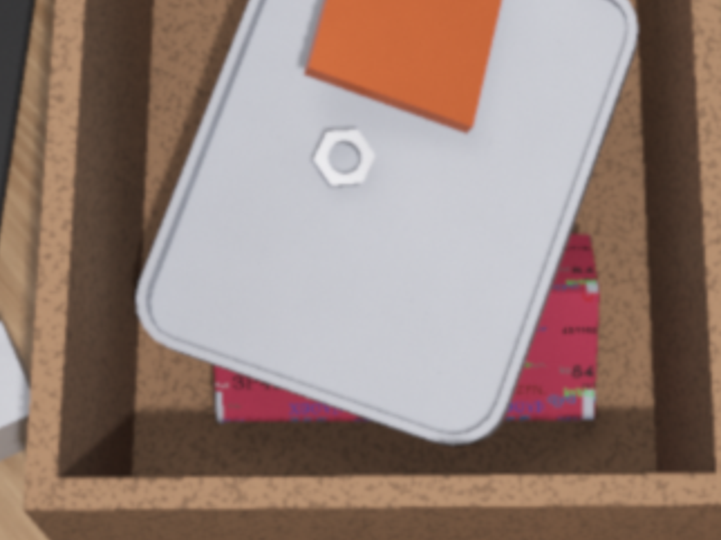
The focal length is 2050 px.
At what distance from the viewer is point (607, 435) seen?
108.1cm

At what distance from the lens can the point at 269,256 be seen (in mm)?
1007

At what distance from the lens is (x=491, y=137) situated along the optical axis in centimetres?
100.1

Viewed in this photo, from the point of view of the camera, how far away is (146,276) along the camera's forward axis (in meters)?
1.003

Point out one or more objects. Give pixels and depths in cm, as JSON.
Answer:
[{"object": "tray", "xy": [428, 218], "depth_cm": 99.8}, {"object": "tile", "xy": [406, 25], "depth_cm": 98.0}, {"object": "nut", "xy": [357, 146], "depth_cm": 99.6}]

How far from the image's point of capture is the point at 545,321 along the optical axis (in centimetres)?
101.4

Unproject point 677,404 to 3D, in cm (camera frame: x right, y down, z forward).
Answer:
(15.3, 6.5, 98.3)

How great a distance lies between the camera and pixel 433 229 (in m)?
0.997

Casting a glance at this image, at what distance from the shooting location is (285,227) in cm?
100.8

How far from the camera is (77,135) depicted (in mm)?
911
